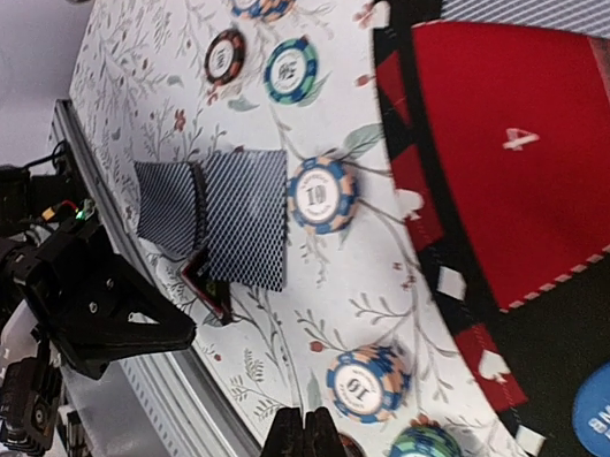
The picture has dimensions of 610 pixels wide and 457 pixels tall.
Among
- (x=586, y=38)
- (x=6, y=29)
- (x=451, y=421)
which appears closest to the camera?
(x=586, y=38)

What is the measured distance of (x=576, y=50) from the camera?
0.386ft

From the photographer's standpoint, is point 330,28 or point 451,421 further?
point 330,28

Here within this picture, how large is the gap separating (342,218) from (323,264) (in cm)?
3.4

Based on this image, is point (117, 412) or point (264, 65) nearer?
point (264, 65)

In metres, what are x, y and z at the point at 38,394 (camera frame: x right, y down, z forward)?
(-0.145, 0.092, 0.168)

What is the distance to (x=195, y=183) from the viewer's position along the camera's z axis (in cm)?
25.1

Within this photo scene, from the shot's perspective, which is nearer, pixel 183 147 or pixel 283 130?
pixel 283 130

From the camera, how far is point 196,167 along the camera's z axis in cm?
25.3

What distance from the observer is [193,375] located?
1.077 ft

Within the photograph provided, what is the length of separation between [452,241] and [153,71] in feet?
0.986

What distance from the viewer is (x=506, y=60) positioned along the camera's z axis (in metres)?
0.138

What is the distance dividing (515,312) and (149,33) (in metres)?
0.379

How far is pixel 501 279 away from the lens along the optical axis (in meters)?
0.148

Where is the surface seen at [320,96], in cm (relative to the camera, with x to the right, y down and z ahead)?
(0.9, -7.2, 20.5)

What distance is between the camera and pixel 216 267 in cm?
27.2

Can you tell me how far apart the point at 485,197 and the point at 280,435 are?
123mm

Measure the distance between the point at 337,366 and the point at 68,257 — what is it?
17.0 cm

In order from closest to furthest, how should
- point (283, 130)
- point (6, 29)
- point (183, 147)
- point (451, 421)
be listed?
point (451, 421), point (283, 130), point (183, 147), point (6, 29)

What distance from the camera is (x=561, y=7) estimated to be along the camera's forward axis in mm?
117

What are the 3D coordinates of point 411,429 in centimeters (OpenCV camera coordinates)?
(5.5, 10.3, 17.8)

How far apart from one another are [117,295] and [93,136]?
0.297m

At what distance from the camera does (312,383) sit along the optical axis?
0.225 meters
